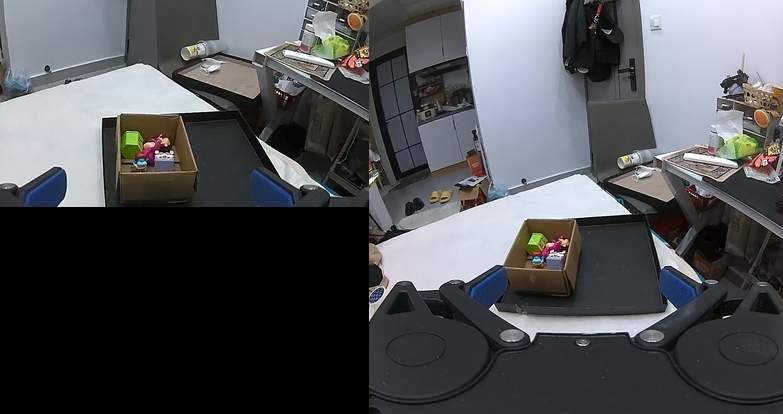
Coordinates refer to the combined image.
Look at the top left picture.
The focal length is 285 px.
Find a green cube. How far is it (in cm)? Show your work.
Position in the image: (131, 144)
Opposite edges: (131, 159), (132, 131)
Apparent span = √((132 - 131)² + (159 - 131)²) = 28 px
Actual span ≈ 6.9 cm
Depth = focal length × actual span / apparent span = 285 × 6.9 / 28 = 70.2 cm
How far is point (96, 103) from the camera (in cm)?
90.0
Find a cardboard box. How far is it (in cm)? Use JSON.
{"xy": [155, 179], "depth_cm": 53.0}
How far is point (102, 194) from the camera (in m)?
0.591
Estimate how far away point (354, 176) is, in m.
0.916
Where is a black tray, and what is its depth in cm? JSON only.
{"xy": [223, 152], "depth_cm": 73.6}
